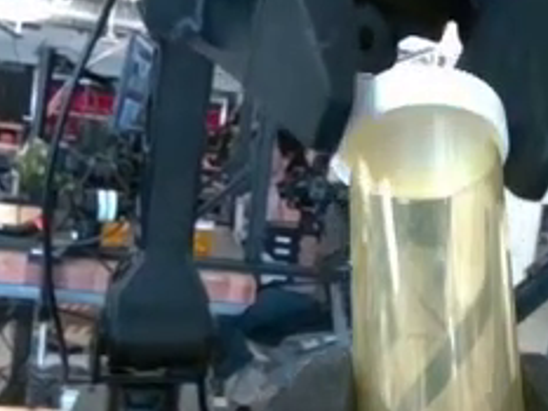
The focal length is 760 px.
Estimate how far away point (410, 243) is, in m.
0.103
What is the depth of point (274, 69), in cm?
13.8
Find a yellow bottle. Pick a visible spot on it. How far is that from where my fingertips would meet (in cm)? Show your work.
Where the fingertips would meet: pixel (447, 390), depth ≈ 11.0 cm
Yellow bottle: pixel (429, 337), depth ≈ 9.6 cm
Forward = object depth - fingertip depth = 9.6 - 11.0 = -1.4 cm
Right of the fingertips ≈ -0.3 cm
Down from the fingertips ≈ -0.9 cm
Distance = √(forward² + right² + down²) = √((-1.4)² + (-0.3)² + (-0.9)²) = 1.7 cm
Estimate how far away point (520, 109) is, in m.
0.137
